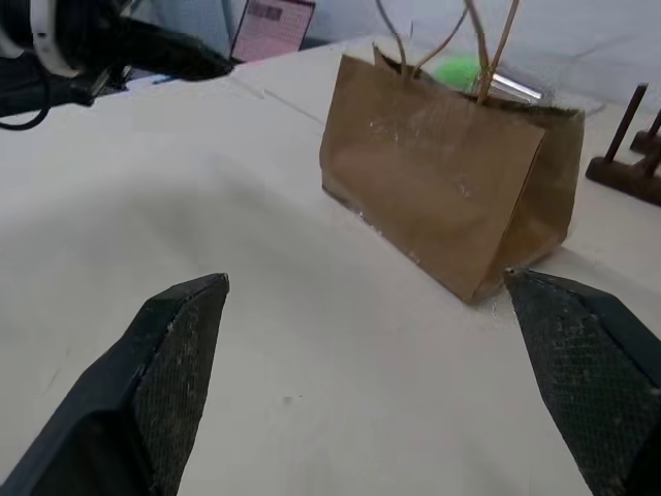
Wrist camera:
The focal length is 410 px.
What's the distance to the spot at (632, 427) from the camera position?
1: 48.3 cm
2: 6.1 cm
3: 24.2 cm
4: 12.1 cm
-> 2
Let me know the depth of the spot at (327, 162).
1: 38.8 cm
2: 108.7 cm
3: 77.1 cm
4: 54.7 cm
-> 1
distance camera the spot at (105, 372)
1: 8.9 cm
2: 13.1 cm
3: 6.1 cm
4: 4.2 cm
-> 3
